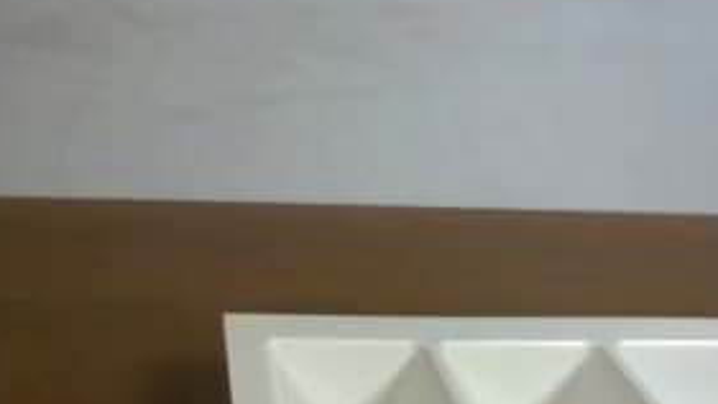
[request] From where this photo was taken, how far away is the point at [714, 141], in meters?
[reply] Roughly 0.678 meters from the viewpoint.
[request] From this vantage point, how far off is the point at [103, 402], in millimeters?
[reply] I'd say 375 millimeters.
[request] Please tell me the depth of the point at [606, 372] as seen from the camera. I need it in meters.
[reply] Estimated at 0.393 meters.
